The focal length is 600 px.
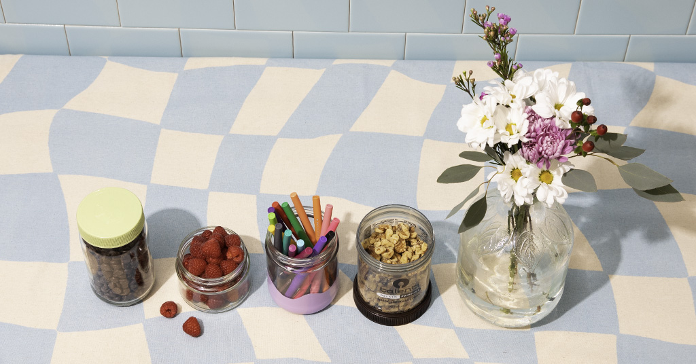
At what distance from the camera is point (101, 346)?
2.81ft

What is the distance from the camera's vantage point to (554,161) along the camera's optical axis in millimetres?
682

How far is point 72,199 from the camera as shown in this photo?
1043 millimetres

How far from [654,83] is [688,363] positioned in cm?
62

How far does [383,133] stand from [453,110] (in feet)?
0.51

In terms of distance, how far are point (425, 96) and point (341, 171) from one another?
26 centimetres

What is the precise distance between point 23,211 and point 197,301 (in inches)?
14.7

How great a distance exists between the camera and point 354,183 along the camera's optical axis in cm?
107

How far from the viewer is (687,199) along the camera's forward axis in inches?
41.3

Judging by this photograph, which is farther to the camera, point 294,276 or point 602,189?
point 602,189

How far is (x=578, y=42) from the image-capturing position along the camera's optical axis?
1.26 m

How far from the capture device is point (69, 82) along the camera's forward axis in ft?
4.02

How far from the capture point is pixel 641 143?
44.6 inches

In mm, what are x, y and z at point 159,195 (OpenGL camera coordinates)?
(-331, -24, -1053)

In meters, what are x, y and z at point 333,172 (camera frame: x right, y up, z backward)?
(-0.03, 0.02, -1.09)

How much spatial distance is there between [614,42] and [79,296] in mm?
1132

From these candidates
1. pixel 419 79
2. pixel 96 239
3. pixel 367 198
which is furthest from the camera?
pixel 419 79

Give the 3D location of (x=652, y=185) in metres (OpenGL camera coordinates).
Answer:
(0.35, 0.00, -0.70)

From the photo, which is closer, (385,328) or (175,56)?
(385,328)

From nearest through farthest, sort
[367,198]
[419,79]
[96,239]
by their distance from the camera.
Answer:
1. [96,239]
2. [367,198]
3. [419,79]

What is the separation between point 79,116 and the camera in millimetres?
1167

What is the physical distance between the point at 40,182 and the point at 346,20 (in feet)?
2.17
